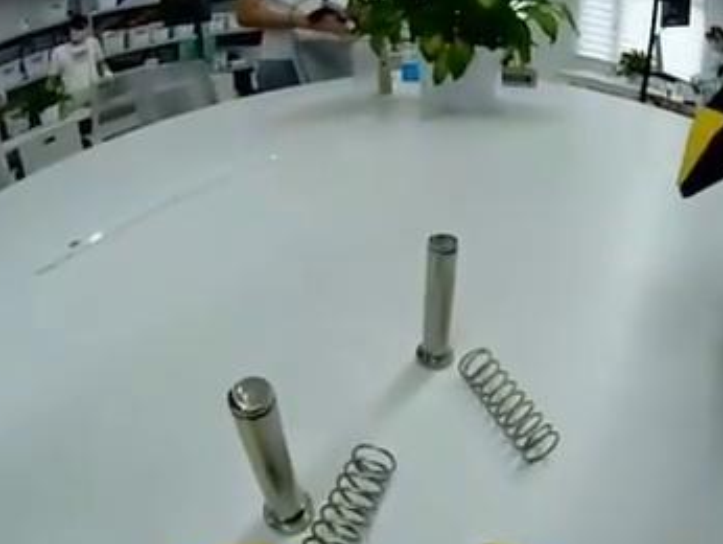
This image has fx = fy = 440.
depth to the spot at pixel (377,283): 24.9cm
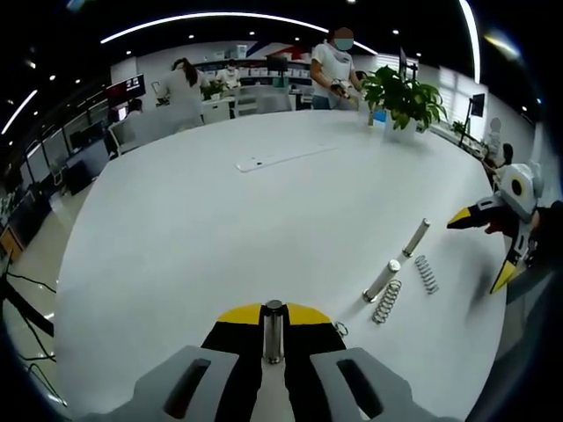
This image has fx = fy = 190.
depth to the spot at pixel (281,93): 201.1cm
